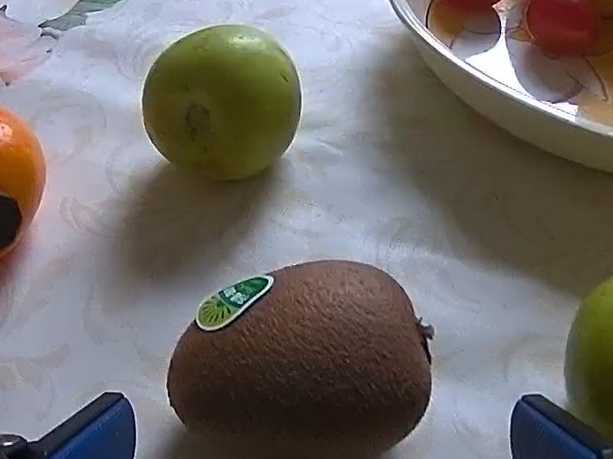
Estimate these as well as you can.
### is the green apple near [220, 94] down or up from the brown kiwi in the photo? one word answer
up

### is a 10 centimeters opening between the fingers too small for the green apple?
No

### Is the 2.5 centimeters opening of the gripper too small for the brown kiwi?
Yes

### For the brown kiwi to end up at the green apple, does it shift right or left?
left

